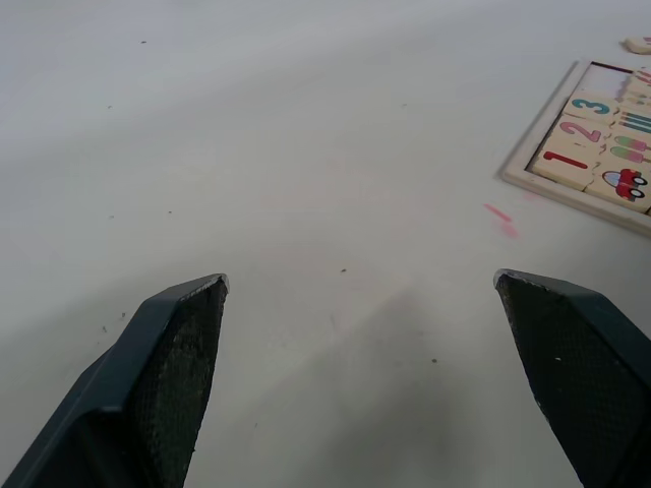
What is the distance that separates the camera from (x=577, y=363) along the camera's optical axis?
0.07 meters

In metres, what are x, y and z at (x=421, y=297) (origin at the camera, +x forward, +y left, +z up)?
(0.146, -0.034, -0.021)

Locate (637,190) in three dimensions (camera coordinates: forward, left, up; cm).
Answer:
(19.1, -15.0, 2.4)

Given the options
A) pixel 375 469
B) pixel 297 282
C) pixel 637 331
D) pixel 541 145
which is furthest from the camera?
pixel 541 145

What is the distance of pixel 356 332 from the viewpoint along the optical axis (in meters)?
0.13

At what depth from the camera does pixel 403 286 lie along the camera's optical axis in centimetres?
14.9

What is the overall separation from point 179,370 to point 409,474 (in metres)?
0.07

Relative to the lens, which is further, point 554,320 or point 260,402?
point 260,402

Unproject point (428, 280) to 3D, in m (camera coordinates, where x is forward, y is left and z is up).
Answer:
(0.151, -0.039, -0.015)

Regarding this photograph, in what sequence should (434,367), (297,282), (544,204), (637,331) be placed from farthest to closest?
(544,204), (297,282), (434,367), (637,331)

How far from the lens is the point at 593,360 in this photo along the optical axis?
67mm

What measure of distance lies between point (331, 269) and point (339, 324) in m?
0.02

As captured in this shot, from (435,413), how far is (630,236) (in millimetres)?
129

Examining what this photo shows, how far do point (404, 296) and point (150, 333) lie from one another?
9.9cm

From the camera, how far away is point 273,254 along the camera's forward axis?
15.7 centimetres

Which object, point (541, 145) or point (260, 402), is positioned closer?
point (260, 402)

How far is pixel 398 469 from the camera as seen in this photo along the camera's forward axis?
10.5 centimetres

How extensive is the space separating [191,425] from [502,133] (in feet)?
0.74

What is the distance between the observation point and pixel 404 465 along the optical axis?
106 mm

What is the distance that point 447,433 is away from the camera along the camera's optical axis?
0.363 feet

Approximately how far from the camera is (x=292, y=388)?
120 mm

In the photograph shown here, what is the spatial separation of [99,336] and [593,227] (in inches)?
7.99
